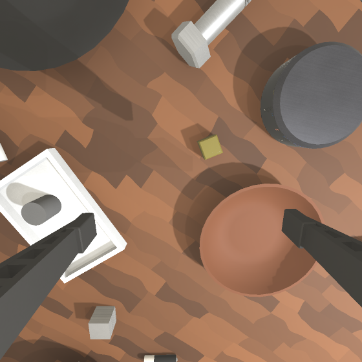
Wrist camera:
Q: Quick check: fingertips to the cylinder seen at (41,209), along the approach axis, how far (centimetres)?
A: About 7.8 centimetres
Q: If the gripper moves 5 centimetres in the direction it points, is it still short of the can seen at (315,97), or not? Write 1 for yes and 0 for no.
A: 1
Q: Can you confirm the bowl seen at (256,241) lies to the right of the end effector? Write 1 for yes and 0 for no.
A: 1
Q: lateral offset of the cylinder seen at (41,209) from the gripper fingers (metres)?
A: 0.140 metres left
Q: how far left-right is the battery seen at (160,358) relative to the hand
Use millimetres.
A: 31 millimetres left
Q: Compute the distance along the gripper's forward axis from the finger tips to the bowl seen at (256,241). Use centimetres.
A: About 10.0 centimetres
